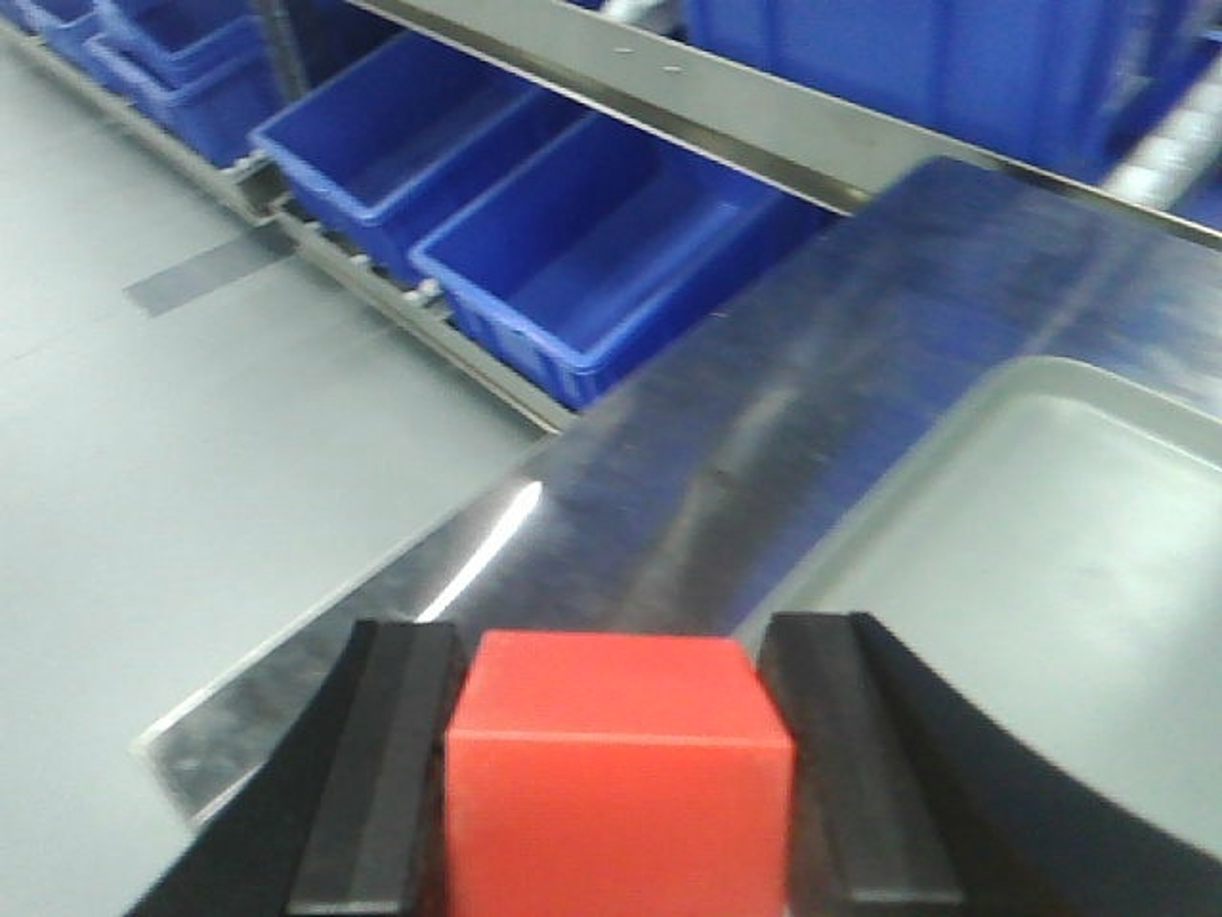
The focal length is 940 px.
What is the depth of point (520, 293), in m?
1.437
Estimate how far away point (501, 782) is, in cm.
8.9
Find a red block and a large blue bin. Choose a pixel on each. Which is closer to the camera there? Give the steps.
Red block: at (621, 765), depth ≈ 8.9 cm
Large blue bin: at (1020, 77), depth ≈ 54.9 cm
Compare the depths: 8.9 < 54.9
Closer: red block
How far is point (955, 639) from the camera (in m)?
0.357
